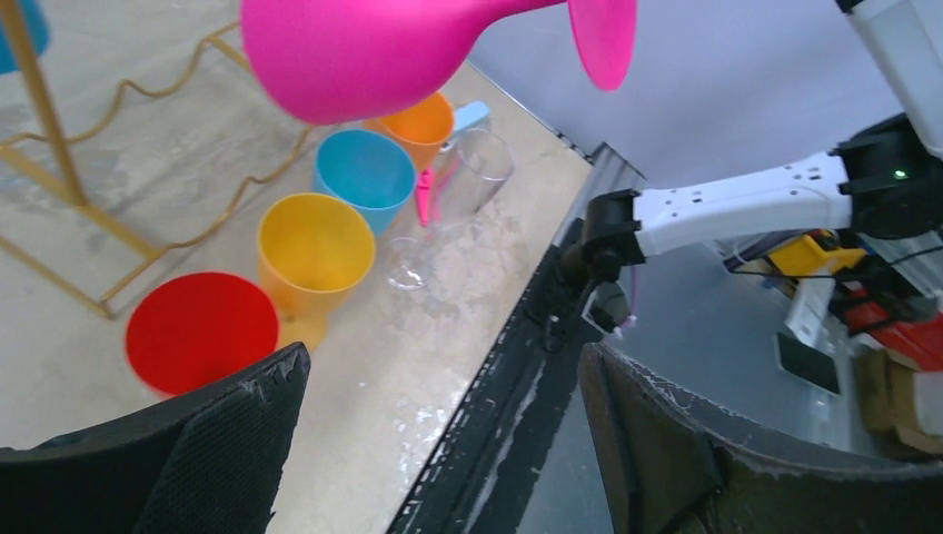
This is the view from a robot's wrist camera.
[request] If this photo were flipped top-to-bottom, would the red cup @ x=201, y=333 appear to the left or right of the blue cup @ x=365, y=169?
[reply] Left.
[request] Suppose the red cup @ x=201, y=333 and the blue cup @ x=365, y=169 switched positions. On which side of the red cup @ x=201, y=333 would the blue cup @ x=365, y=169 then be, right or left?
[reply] Left.
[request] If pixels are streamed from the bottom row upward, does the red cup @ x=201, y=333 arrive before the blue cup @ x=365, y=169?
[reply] Yes.
